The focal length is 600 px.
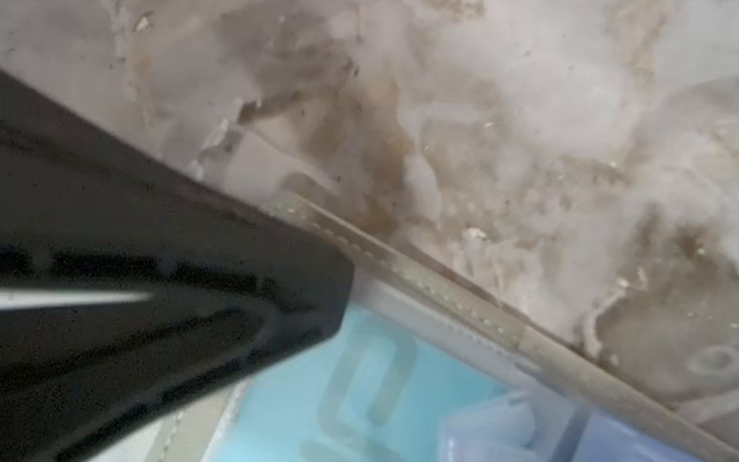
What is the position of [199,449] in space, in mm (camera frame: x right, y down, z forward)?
(-36, 44, 142)

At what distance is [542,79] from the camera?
0.112 meters

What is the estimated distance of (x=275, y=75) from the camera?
0.431 ft

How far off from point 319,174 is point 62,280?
6.0 cm

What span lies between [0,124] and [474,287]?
0.265ft

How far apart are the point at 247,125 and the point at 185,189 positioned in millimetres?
44

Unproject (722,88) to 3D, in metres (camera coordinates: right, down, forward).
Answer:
(0.066, -0.025, 0.102)

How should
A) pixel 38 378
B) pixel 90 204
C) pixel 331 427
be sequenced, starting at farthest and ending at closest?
pixel 331 427 → pixel 38 378 → pixel 90 204

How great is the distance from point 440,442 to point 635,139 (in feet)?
0.220

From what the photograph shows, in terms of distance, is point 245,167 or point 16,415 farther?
point 245,167

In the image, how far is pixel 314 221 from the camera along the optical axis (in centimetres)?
13.0

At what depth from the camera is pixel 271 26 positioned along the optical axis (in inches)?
5.15

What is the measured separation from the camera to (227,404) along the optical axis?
13.9 cm

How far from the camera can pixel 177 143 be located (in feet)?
0.459

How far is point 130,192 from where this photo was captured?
8.4cm

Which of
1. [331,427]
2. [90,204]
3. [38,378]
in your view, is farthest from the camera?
[331,427]

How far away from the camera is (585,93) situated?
0.110 metres

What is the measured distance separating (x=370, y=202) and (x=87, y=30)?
78 mm

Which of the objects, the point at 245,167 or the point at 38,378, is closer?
the point at 38,378

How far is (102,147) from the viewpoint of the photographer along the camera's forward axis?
90 millimetres

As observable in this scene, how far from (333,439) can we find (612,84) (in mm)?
87

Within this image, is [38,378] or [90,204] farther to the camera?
[38,378]

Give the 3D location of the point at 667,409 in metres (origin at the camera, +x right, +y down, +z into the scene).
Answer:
(0.057, 0.031, 0.109)
